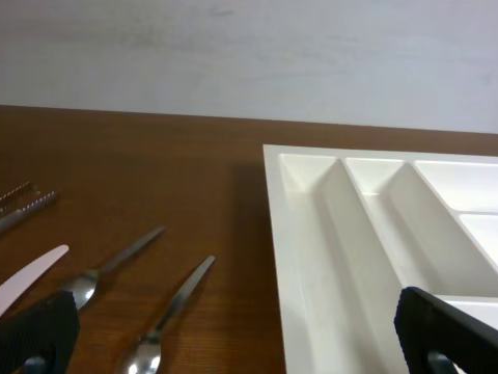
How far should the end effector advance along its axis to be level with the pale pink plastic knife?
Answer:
5.4 inches.
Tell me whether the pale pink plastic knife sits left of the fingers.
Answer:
Yes.
